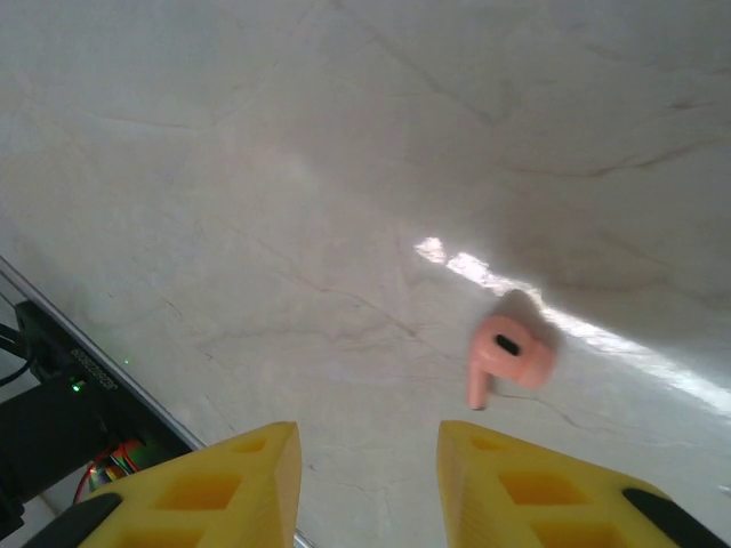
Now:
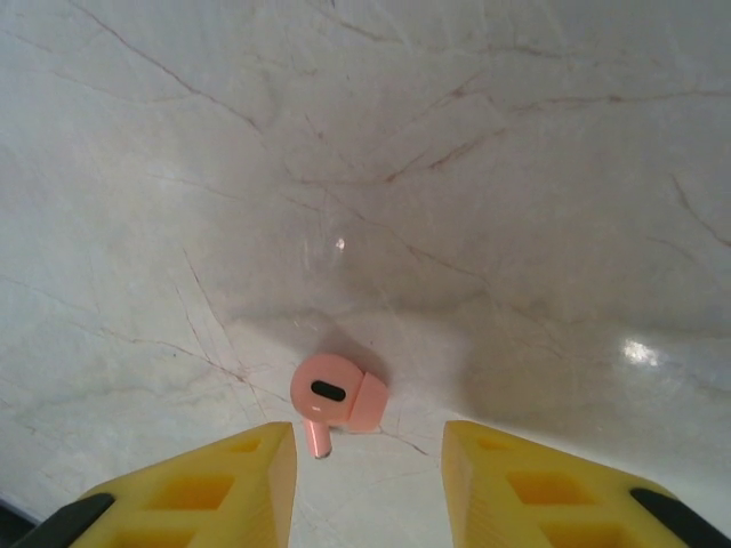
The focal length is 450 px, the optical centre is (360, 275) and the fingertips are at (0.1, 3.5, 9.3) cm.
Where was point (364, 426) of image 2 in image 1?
[532, 384]
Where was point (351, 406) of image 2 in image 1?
[525, 363]
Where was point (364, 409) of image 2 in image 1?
[535, 369]
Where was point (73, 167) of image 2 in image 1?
[316, 141]
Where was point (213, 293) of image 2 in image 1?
[407, 256]
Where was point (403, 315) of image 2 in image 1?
[583, 293]
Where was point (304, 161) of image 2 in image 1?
[522, 153]
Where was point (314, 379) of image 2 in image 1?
[494, 335]
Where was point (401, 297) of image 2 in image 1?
[584, 276]
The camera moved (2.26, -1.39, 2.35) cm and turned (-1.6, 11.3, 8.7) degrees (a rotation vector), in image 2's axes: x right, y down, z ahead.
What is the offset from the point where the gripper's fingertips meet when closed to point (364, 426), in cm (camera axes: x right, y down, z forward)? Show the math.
Match in image 1: (532, 384)
Lens distortion: small
With the camera's turn undone = (532, 384) rotated by (1.6, -11.3, -8.7) degrees = (448, 346)
Parallax in x = 448 − 364 = 84 px
Pixels from centre = 448 − 360 = 88 px
Depth = (focal length × move right − pixels from centre × move ahead) / parallax = (450 × 2.26 − 88 × 2.35) / 84 = (1017 − 206.8) / 84 = 810.2 / 84 = 9.6 cm
Right of the camera = (x − centre x) × depth / focal length = (364 − 360) × 9.6 / 450 = 0.1 cm
Down from the camera = (y − centre y) × depth / focal length = (426 − 275) × 9.6 / 450 = 3.2 cm
From the fingertips = (right, down, depth) − fingertips = (0.1, 3.2, 9.6) − (0.1, 3.5, 9.3) = (0.0, -0.3, 0.3) cm
If I closed now, would that point be between the fingertips? yes
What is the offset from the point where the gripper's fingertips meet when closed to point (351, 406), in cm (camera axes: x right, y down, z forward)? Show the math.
Match in image 1: (525, 363)
Lens distortion: small
With the camera's turn undone = (525, 363) rotated by (1.6, -11.3, -8.7) degrees = (439, 328)
Parallax in x = 439 − 351 = 88 px
Pixels from centre = 439 − 360 = 79 px
Depth = (focal length × move right − pixels from centre × move ahead) / parallax = (450 × 2.26 − 79 × 2.35) / 88 = (1017 − 185.65) / 88 = 831.35 / 88 = 9.4 cm
Right of the camera = (x − centre x) × depth / focal length = (351 − 360) × 9.4 / 450 = -0.2 cm
Down from the camera = (y − centre y) × depth / focal length = (406 − 275) × 9.4 / 450 = 2.7 cm
From the fingertips = (right, down, depth) − fingertips = (-0.2, 2.7, 9.4) − (0.1, 3.5, 9.3) = (-0.3, -0.8, 0.1) cm
If I closed now, would that point be between the fingertips? maybe
